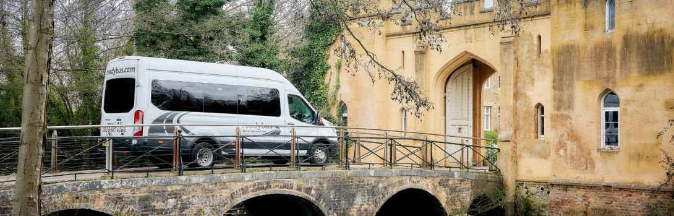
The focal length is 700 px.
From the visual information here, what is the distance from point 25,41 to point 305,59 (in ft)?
29.8

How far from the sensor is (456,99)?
23000mm

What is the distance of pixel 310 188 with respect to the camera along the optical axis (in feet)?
48.1

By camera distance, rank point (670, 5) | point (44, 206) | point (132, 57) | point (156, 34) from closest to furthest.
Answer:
point (44, 206)
point (132, 57)
point (670, 5)
point (156, 34)

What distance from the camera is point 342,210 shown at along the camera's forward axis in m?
15.3

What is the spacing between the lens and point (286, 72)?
25109mm

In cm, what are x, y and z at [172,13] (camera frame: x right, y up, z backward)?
(-536, 307, -2283)

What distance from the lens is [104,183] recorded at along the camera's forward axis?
453 inches

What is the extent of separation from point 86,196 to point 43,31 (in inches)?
153

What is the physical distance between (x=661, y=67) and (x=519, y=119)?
4113mm

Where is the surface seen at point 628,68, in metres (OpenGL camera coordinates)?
(7.51, 1.02, -18.00)

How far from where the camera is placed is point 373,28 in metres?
23.4

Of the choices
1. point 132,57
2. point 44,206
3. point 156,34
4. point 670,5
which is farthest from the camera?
point 156,34

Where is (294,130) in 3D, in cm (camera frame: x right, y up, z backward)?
(-94, -49, -1534)

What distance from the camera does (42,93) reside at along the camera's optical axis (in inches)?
326

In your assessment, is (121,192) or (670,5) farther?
(670,5)

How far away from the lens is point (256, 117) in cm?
1562

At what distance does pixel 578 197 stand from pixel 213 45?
12.1 m

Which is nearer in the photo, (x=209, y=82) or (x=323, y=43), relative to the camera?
(x=209, y=82)

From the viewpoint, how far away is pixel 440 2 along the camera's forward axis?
483 inches

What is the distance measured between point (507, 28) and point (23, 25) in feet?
45.9

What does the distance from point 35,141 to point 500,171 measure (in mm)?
14343

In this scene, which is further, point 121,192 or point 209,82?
point 209,82
